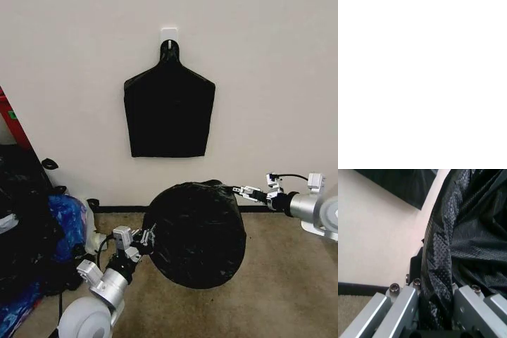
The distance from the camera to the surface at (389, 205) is 0.432m.
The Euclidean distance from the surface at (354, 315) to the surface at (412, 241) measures 0.358m.
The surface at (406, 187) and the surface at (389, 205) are 0.085m apart.
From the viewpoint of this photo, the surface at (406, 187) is 0.409m away.
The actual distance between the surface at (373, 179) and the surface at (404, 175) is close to 0.104m.
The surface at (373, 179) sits 0.350m from the camera.
